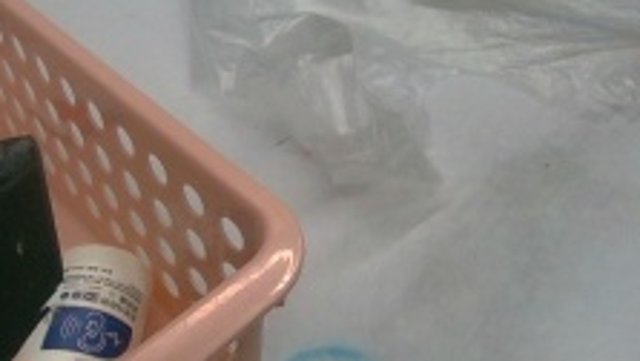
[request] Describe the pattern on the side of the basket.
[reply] The side of the basket has rows of oval holes.
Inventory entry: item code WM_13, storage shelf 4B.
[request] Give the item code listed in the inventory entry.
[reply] WM_13
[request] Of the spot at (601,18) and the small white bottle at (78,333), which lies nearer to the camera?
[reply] The small white bottle at (78,333).
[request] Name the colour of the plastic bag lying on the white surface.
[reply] The bag is clear and looks greyish.
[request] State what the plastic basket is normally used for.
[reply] It is normally used for holding and storing small items.
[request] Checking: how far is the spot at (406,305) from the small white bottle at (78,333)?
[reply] Roughly 10.8 cm.
